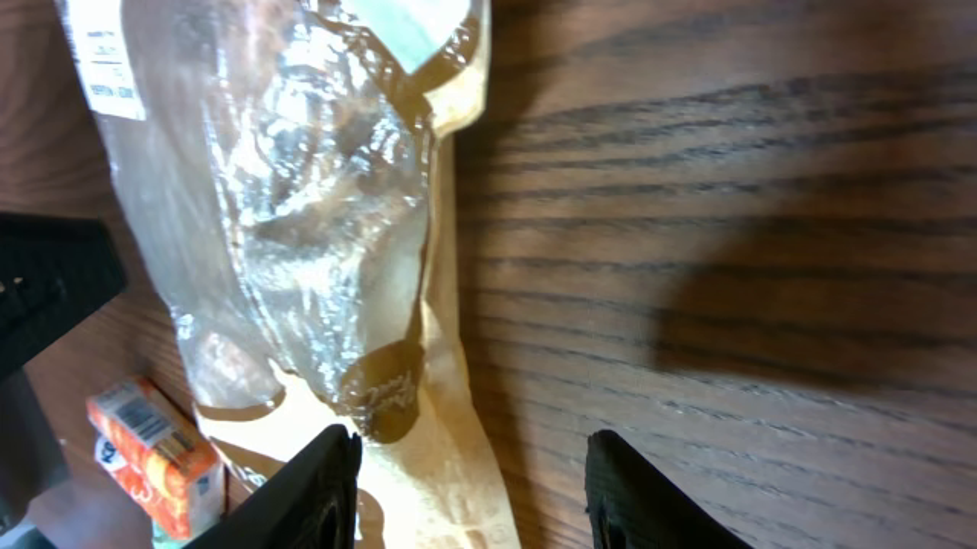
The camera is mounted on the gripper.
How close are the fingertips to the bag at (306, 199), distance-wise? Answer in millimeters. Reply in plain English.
The distance separating the bag at (306, 199) from the fingertips is 59 millimeters.

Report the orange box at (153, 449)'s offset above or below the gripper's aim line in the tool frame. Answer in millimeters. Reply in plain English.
The TCP, moving up or down in the gripper frame to center on the orange box at (153, 449), needs to go 95 millimeters down.

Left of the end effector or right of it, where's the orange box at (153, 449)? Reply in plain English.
Relative to the end effector, the orange box at (153, 449) falls on the left.

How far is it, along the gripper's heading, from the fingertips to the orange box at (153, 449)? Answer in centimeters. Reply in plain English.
The axial distance from the jaws to the orange box at (153, 449) is 9.7 centimeters.

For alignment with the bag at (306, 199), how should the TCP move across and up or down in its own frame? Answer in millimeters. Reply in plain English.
To line the gripper up with the bag at (306, 199) in its own frame, it should move 33 millimeters left and 45 millimeters up.

